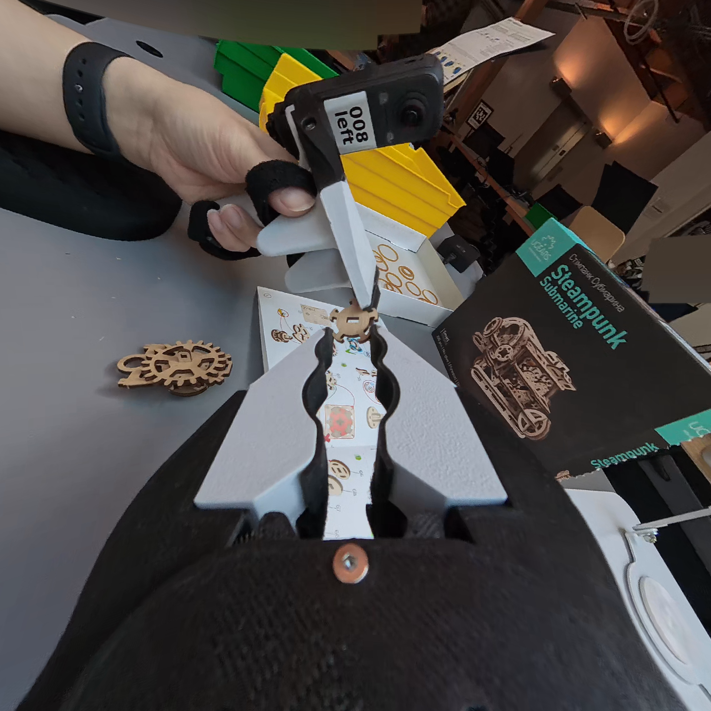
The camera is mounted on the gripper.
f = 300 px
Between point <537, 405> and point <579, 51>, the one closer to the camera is point <537, 405>.
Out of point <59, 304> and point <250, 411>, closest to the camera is point <250, 411>.
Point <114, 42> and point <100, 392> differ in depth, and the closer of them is point <100, 392>.
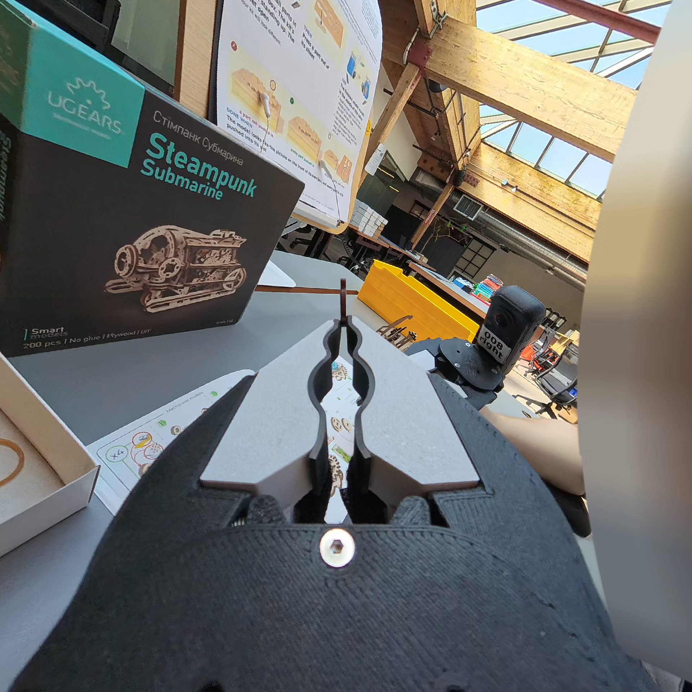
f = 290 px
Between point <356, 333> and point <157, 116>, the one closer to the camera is point <356, 333>.
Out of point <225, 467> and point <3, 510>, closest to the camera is point <225, 467>.
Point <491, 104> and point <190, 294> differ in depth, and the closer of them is point <190, 294>.
